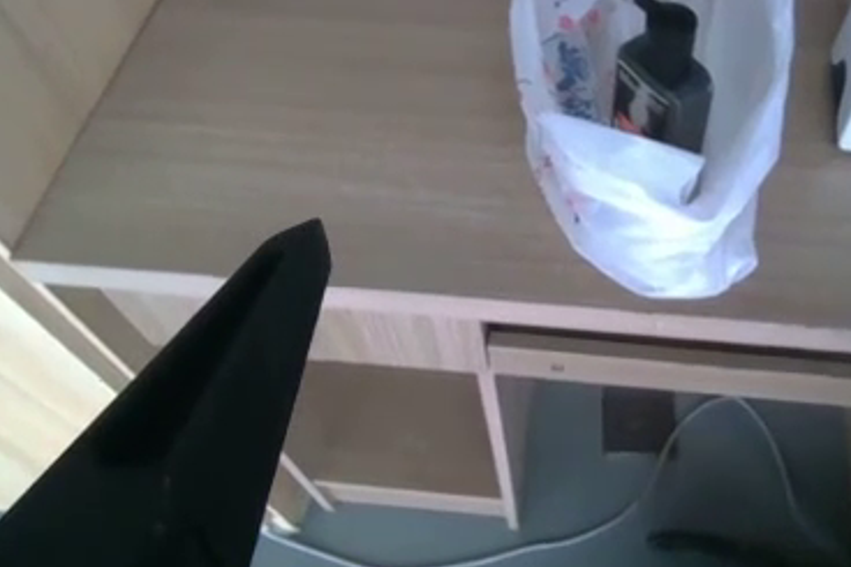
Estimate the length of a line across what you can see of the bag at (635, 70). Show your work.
True size ≈ 17.9 cm
Endpoints: (516, 70), (789, 70)
Apparent size = 789 − 516 = 273 px
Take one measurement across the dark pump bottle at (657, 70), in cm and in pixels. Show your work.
True size ≈ 6.2 cm
Endpoints: (617, 62), (710, 81)
Apparent size = √((710 − 617)² + (81 − 62)²) = 95 px
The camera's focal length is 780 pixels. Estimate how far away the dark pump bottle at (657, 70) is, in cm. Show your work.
Distance from the camera = focal length × true size / apparent size = 780 × 6.2 / 95 = 50.9 cm
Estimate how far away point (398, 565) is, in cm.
111.2
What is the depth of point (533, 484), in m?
1.17
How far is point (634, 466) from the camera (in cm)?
118.4
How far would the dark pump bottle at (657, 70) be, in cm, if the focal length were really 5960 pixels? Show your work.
Distance from the camera = focal length × true size / apparent size = 5960 × 6.2 / 95 = 389.0 cm
